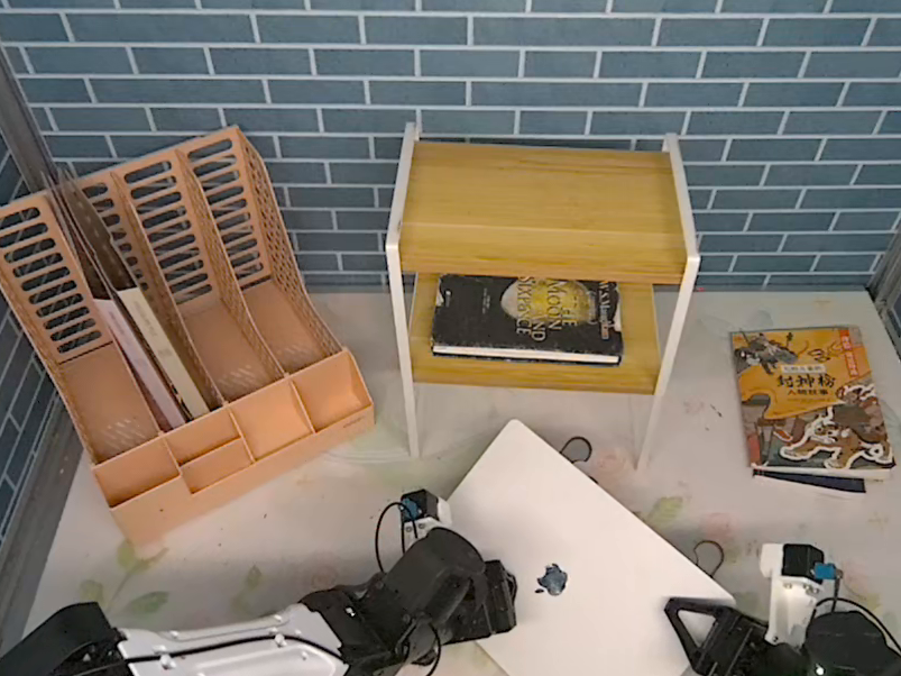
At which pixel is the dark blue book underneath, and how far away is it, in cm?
(817, 480), 102.2 cm
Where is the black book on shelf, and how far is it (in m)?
(475, 317), 0.961 m
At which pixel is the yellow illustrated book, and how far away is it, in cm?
(809, 399), 108.5 cm
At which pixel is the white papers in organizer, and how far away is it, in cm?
(171, 391), 92.7 cm
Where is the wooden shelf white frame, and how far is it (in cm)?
(621, 215), 84.2 cm
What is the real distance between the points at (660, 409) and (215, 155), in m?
0.63
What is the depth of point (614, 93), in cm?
101.7
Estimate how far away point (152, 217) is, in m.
1.04
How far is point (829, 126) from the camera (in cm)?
105.4
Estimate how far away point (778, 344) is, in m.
1.15
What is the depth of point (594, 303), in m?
0.98
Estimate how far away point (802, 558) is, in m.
0.73
